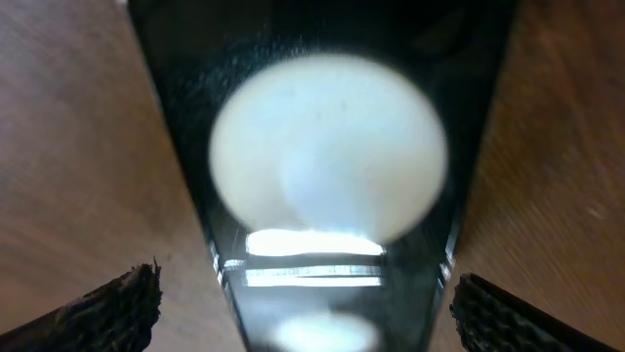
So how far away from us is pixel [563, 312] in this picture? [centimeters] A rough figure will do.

12 centimeters

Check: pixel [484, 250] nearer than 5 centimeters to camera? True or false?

false

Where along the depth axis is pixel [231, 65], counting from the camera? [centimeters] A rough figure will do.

7 centimeters

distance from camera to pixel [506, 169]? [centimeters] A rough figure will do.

8 centimeters

